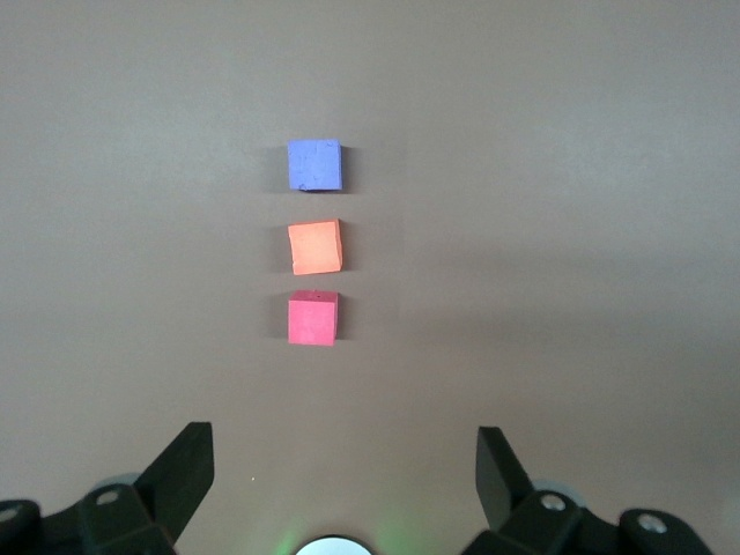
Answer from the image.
(1) Tell me how to nudge the arm so it's aiming right at the orange block. I need it in m.
Solution: 0.064 m left, 0.080 m up
